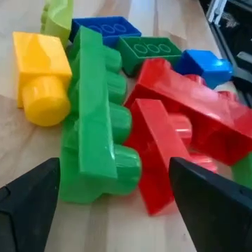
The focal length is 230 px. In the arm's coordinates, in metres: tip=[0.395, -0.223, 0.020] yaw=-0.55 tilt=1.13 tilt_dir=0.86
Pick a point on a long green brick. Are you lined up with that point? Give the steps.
Long green brick: at (96, 129)
Where the gripper would land, going straight down: (118, 167)
Error right in the picture ~ -0.014 m
Error up in the picture ~ 0.014 m
Picture right, in the arm's axes = (cos(yaw), sin(yaw)) = (cos(-0.55), sin(-0.55)) = (0.853, -0.523)
Picture up, in the arm's axes = (-sin(yaw), cos(yaw)) = (0.523, 0.853)
Move = error right * picture right + error up * picture up = -0.014 * (0.853, -0.523) + 0.014 * (0.523, 0.853) = (-0.005, 0.019) m
Target = tip + move = (0.395, -0.223) + (-0.005, 0.019) = (0.390, -0.204) m
Length of the move = sqrt((-0.005)**2 + 0.019**2) = 0.01965 m
Lined up (within 0.02 m)? 0.01965 < 0.02, so yes
